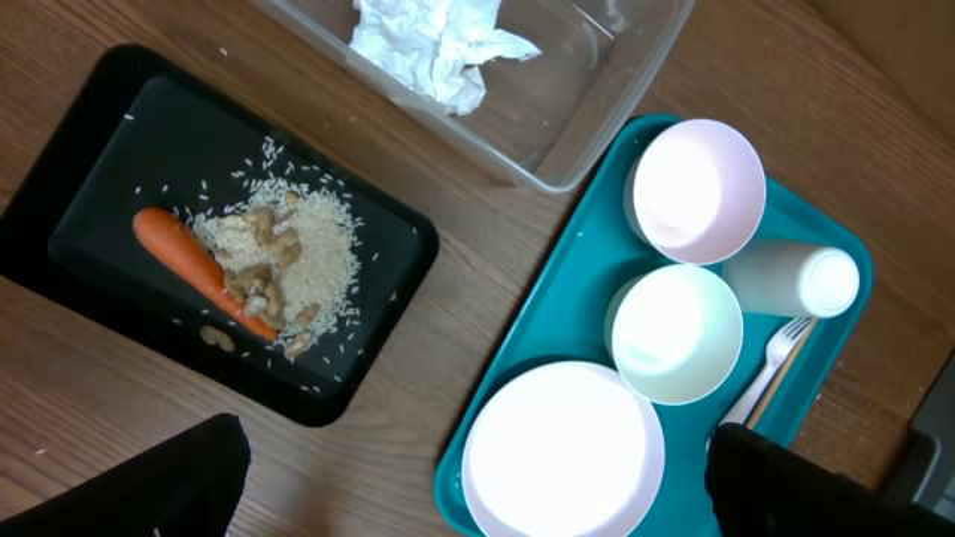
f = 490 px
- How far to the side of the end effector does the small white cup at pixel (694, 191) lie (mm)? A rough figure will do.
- right 194mm
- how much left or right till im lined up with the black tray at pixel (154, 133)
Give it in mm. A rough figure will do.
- left 251mm
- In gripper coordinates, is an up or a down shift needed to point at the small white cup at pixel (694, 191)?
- down
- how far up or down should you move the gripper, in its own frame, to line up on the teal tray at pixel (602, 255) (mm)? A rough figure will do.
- down 110mm
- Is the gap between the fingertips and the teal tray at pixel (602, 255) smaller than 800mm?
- yes
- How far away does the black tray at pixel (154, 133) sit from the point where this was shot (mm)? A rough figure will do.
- 370mm
